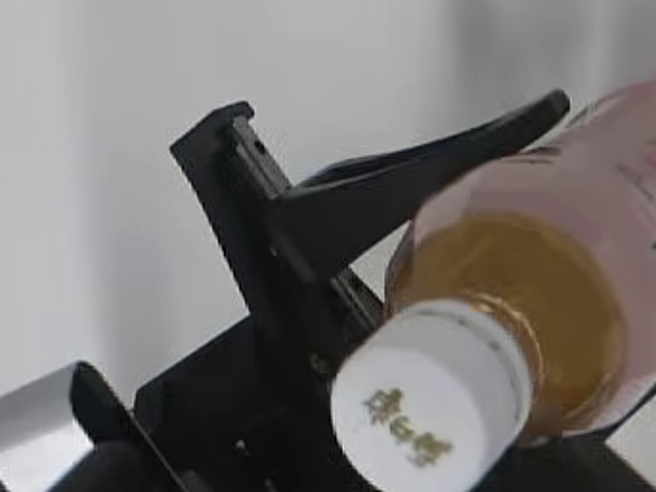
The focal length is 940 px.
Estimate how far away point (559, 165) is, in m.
0.176
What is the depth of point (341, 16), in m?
0.396
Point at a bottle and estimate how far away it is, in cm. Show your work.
Location: (599, 257)
Endpoints: (478, 169), (618, 422)
Apparent span = √((618 − 478)² + (422 − 169)²) = 289 px
Actual span ≈ 5.2 cm
Distance from the camera = focal length × actual span ÷ apparent span = 940 × 5.2 ÷ 289 = 16.9 cm
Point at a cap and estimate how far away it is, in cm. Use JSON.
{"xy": [427, 404], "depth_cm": 12.8}
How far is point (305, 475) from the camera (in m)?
0.224
